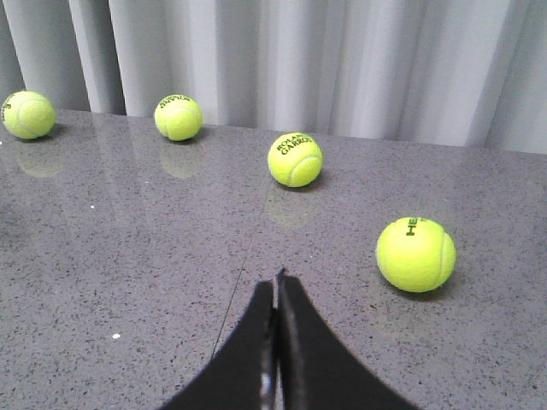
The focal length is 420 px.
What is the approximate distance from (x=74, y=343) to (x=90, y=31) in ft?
1.690

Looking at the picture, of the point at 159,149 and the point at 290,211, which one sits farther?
the point at 159,149

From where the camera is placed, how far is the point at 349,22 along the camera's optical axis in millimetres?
610

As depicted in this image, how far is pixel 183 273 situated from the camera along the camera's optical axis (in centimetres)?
39.5

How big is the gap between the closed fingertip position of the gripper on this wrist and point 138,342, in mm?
252

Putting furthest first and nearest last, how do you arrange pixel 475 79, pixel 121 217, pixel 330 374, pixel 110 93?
pixel 110 93 → pixel 475 79 → pixel 121 217 → pixel 330 374

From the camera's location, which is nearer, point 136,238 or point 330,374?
point 330,374

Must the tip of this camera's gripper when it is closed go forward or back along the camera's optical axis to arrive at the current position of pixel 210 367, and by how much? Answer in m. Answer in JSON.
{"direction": "back", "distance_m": 0.043}

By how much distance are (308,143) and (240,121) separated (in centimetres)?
23.6

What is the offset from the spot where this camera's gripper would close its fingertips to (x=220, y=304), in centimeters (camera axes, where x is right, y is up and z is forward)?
(-4.7, -6.3, 24.9)

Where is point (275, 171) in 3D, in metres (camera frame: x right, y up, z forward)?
(0.006, 0.029, 0.509)

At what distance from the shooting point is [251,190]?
20.68 inches

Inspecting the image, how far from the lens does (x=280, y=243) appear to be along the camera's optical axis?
0.436 meters

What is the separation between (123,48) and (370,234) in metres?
0.481

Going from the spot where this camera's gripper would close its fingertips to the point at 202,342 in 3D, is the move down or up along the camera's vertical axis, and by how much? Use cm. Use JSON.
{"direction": "down", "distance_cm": 8.4}

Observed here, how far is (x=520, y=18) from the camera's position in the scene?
0.569 meters

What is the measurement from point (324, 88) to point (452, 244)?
1.225ft

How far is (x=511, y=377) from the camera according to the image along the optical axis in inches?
12.35

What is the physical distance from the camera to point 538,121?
63.5cm

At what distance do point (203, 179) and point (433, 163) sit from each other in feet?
1.064

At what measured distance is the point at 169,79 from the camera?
71.3cm

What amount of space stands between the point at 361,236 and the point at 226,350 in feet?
1.271

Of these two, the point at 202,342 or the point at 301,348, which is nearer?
the point at 301,348

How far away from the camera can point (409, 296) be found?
1.243 ft

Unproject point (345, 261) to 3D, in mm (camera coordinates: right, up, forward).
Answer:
(74, -66, 416)

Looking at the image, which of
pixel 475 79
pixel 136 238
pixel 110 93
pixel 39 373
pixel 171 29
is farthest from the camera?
pixel 110 93

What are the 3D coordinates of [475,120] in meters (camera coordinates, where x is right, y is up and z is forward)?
(0.307, 0.112, 0.635)
